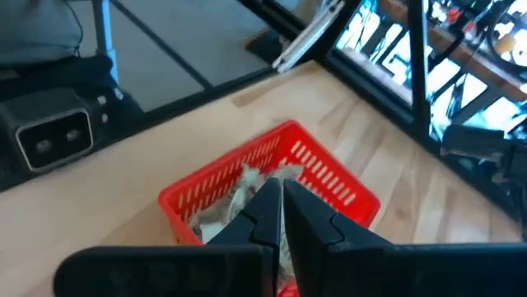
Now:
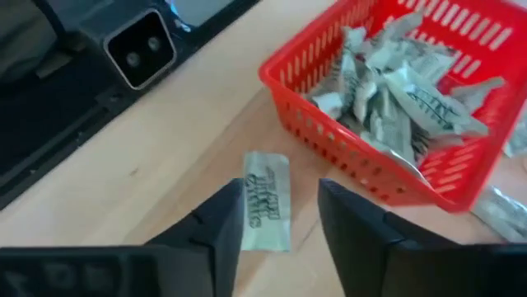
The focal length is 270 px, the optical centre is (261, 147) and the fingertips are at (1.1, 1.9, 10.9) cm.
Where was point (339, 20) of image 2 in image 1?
[242, 158]
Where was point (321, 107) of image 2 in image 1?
[204, 236]
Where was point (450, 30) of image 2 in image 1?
[321, 182]
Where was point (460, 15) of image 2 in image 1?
[328, 174]
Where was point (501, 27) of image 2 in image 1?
[350, 191]
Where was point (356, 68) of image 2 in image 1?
[245, 200]
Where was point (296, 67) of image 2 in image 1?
[196, 191]
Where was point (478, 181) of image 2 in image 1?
out of view
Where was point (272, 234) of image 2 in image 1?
out of view
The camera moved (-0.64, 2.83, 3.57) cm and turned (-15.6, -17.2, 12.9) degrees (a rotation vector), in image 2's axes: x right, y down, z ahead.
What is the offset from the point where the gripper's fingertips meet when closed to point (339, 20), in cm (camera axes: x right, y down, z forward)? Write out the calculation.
Match in image 1: (242, 158)
Lens distortion: small
With the camera's turn undone = (242, 158) rotated by (15.6, 17.2, -12.9) degrees = (319, 77)
Parallax in y = 77 − 20 = 57 px
Pixels from centre = 77 − 147 = -70 px
Depth = (focal length × move down − pixels from centre × move ahead) / parallax = (270 × 2.83 − (-70) × 3.57) / 57 = (764.1 − (-249.9)) / 57 = 1014 / 57 = 17.8 cm
Right of the camera = (x − centre x) × depth / focal length = (339 − 261) × 17.8 / 270 = 5.1 cm
Down from the camera = (y − centre y) × depth / focal length = (20 − 147) × 17.8 / 270 = -8.4 cm
Offset = (right, down, depth) − fingertips = (5.1, -8.4, 17.8) − (1.1, 1.9, 10.9) = (4.0, -10.3, 6.9) cm
Between the fingers? no
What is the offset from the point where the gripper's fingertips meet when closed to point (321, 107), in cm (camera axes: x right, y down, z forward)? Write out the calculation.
Match in image 1: (204, 236)
Lens distortion: small
With the camera's turn undone = (204, 236) rotated by (15.6, 17.2, -12.9) degrees = (299, 160)
Parallax in y = 160 − 107 = 53 px
Pixels from centre = 160 − 147 = 13 px
Depth = (focal length × move down − pixels from centre × move ahead) / parallax = (270 × 2.83 − 13 × 3.57) / 53 = (764.1 − 46.41) / 53 = 717.69 / 53 = 13.5 cm
Right of the camera = (x − centre x) × depth / focal length = (321 − 261) × 13.5 / 270 = 3.0 cm
Down from the camera = (y − centre y) × depth / focal length = (107 − 147) × 13.5 / 270 = -2.0 cm
Offset = (right, down, depth) − fingertips = (3.0, -2.0, 13.5) − (1.1, 1.9, 10.9) = (1.9, -3.9, 2.6) cm
Between the fingers? no
